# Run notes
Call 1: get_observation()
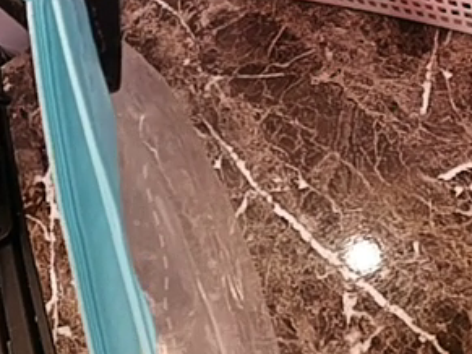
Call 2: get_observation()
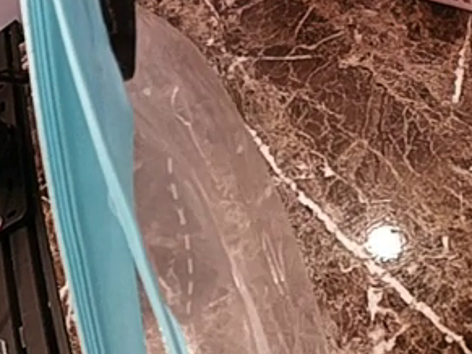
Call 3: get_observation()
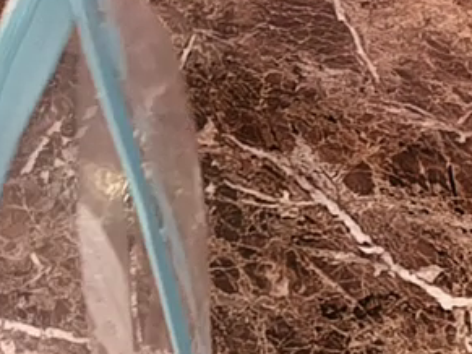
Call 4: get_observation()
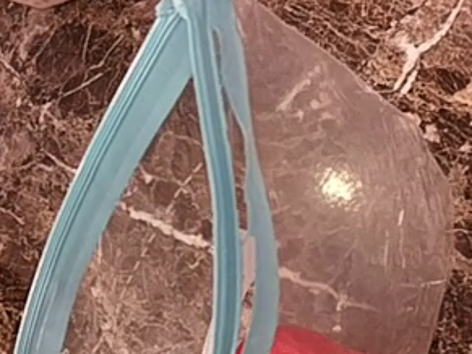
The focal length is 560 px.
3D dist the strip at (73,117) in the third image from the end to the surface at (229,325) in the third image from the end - 282 millimetres
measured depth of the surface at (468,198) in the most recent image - 257 millimetres
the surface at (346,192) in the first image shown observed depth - 374 millimetres
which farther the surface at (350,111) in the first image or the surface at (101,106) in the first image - the surface at (350,111) in the first image
